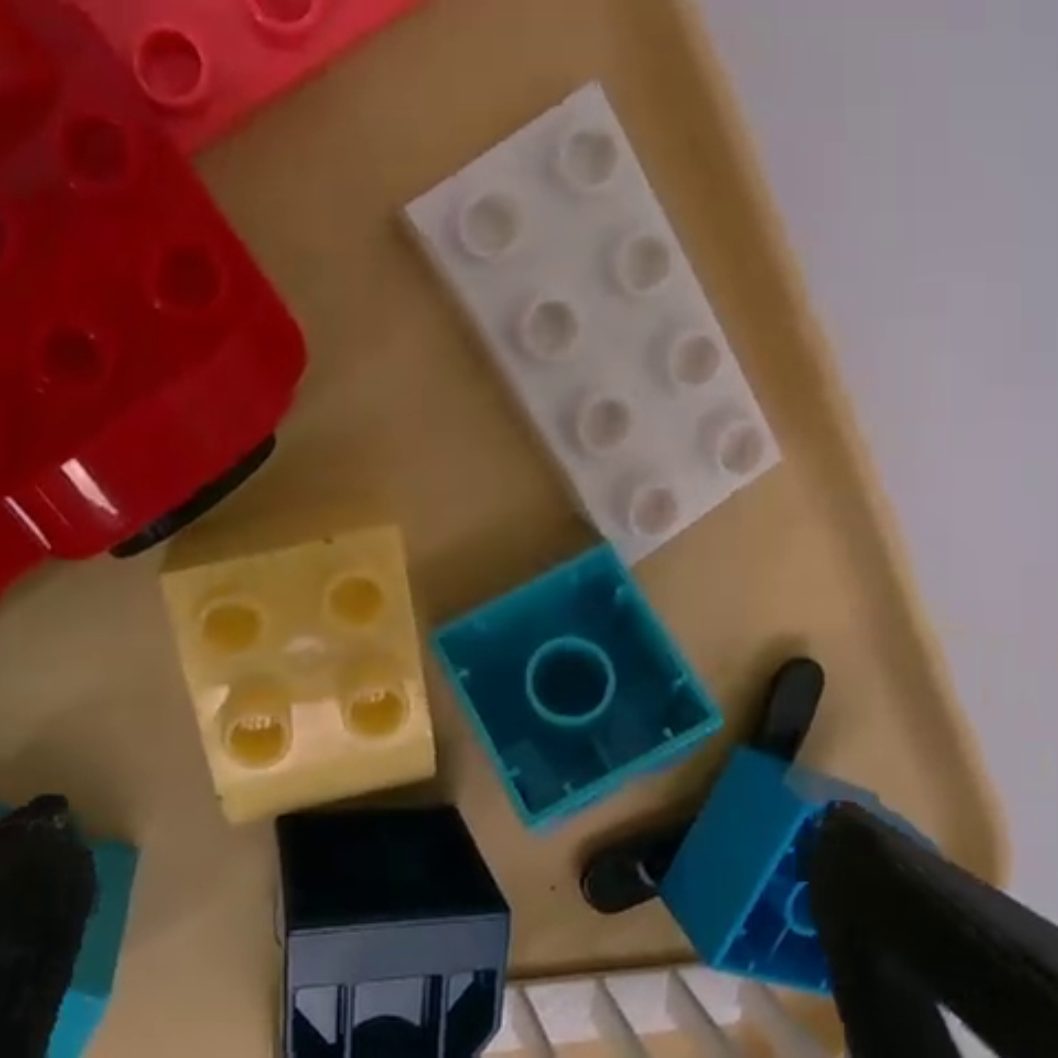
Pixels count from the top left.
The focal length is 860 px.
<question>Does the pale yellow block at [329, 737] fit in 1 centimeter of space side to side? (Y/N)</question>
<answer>N.</answer>
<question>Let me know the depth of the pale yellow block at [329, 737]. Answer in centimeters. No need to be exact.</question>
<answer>12 centimeters.</answer>
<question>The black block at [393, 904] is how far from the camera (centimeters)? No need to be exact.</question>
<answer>13 centimeters.</answer>
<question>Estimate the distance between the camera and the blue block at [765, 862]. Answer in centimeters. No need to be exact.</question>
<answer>14 centimeters.</answer>
